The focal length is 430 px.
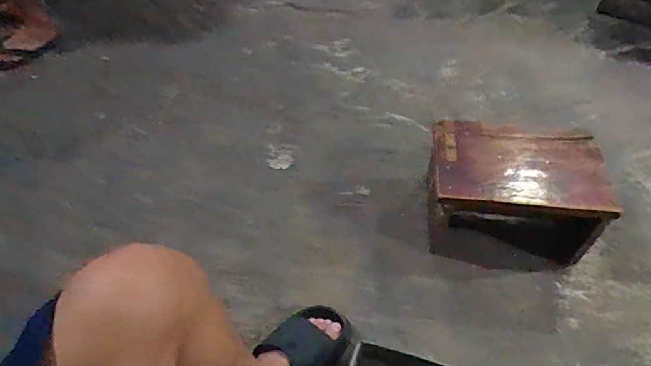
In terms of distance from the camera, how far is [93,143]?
132.5cm

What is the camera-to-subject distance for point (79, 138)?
132.6 centimetres

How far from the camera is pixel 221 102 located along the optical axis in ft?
4.368

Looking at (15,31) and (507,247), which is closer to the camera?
(507,247)

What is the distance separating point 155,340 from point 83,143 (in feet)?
3.773

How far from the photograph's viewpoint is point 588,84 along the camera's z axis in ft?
4.340

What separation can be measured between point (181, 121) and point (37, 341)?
3.477 ft

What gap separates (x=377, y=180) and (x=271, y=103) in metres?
0.411

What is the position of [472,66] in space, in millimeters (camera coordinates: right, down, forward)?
(475, -376, 1405)

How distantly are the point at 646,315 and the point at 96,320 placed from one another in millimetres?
946

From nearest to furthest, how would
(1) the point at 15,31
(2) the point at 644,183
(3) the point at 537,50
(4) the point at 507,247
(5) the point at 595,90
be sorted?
(4) the point at 507,247 < (2) the point at 644,183 < (5) the point at 595,90 < (3) the point at 537,50 < (1) the point at 15,31

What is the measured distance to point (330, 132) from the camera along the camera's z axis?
48.47 inches

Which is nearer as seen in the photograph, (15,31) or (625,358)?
(625,358)

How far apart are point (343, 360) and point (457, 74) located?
3.283 feet

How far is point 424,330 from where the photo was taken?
81.2 centimetres

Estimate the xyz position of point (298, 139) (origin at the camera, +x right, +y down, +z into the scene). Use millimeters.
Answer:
(-75, -122, 1215)

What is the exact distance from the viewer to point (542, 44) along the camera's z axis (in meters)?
1.489

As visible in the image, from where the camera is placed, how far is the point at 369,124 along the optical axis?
1.237m

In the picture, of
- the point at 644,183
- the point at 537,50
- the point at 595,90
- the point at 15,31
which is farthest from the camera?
the point at 15,31

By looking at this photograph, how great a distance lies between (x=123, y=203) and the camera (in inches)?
45.17

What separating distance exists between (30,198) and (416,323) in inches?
43.56

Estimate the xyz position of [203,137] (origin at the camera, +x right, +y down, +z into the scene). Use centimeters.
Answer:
(-36.0, -13.3, 127.1)

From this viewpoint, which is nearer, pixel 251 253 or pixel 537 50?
pixel 251 253
